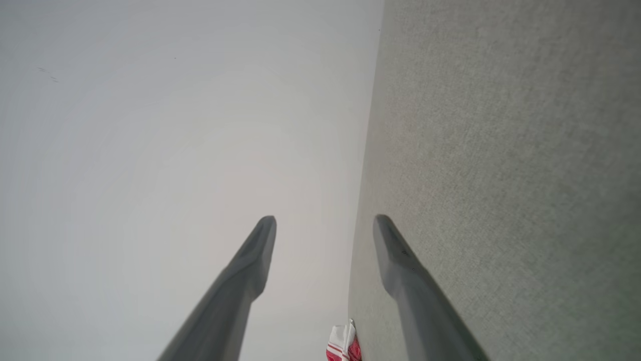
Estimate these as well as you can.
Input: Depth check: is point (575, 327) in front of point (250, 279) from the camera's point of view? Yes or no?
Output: no
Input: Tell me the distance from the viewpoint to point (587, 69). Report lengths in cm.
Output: 10.3 cm
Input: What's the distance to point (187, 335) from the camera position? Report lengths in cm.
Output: 6.1 cm
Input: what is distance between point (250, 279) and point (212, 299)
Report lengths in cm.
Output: 1.4 cm
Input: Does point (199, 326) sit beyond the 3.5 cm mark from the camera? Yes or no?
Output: yes
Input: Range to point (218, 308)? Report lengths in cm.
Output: 7.1 cm
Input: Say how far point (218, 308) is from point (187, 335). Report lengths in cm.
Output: 1.1 cm
